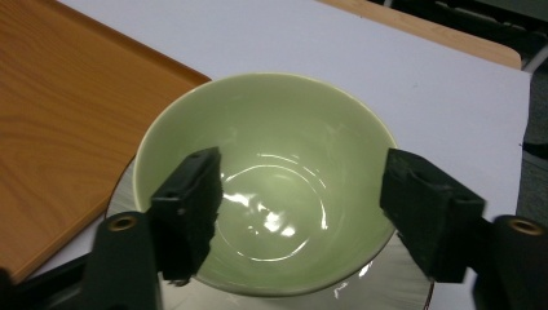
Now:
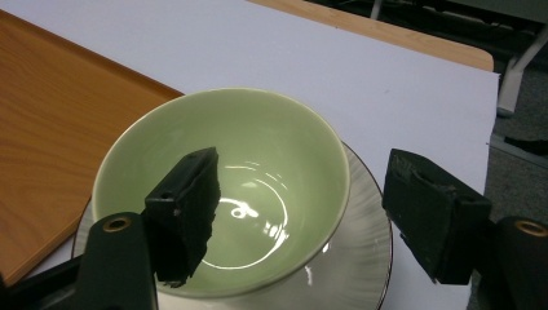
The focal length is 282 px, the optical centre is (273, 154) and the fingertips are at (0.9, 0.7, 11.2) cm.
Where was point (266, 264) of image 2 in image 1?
[297, 260]
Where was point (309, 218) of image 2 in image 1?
[349, 216]
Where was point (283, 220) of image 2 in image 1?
[320, 216]
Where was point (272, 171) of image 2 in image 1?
[310, 165]
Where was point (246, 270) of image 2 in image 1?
[274, 264]
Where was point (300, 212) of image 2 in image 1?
[339, 208]
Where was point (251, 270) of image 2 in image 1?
[282, 265]
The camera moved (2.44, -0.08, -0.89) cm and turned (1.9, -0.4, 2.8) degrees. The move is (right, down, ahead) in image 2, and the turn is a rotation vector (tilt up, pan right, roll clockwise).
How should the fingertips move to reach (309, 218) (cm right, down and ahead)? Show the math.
Match in image 1: (349, 216)
Lens distortion: small
With the camera's turn undone = (349, 216) rotated by (-1.9, 0.4, -2.8) degrees = (355, 222)
Parallax in x = 355 − 309 = 46 px
Pixels from centre = 355 − 273 = 82 px
Depth = (focal length × move right − pixels from centre × move ahead) ÷ parallax = (282 × 2.44 − 82 × (-0.89)) ÷ 46 = (688.08 − (-72.98)) ÷ 46 = 761.06 ÷ 46 = 16.5 cm
Right of the camera = (x − centre x) × depth ÷ focal length = (309 − 273) × 16.5 ÷ 282 = 2.1 cm
Down from the camera = (y − centre y) × depth ÷ focal length = (218 − 154) × 16.5 ÷ 282 = 3.7 cm
Offset = (right, down, depth) − fingertips = (2.1, 3.7, 16.5) − (0.9, 0.7, 11.2) = (1.2, 3.0, 5.3) cm
If I closed now, would that point be between the fingertips? no
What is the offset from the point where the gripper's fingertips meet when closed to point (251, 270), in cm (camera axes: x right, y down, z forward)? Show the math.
Match in image 1: (282, 265)
Lens distortion: small
With the camera's turn undone = (282, 265) rotated by (-1.9, 0.4, -2.8) degrees = (290, 275)
Parallax in x = 290 − 251 = 39 px
Pixels from centre = 290 − 273 = 17 px
Depth = (focal length × move right − pixels from centre × move ahead) ÷ parallax = (282 × 2.44 − 17 × (-0.89)) ÷ 39 = (688.08 − (-15.13)) ÷ 39 = 703.21 ÷ 39 = 18.0 cm
Right of the camera = (x − centre x) × depth ÷ focal length = (251 − 273) × 18.0 ÷ 282 = -1.4 cm
Down from the camera = (y − centre y) × depth ÷ focal length = (270 − 154) × 18.0 ÷ 282 = 7.4 cm
Offset = (right, down, depth) − fingertips = (-1.4, 7.4, 18.0) − (0.9, 0.7, 11.2) = (-2.3, 6.7, 6.8) cm
If I closed now, would that point be between the fingertips? no
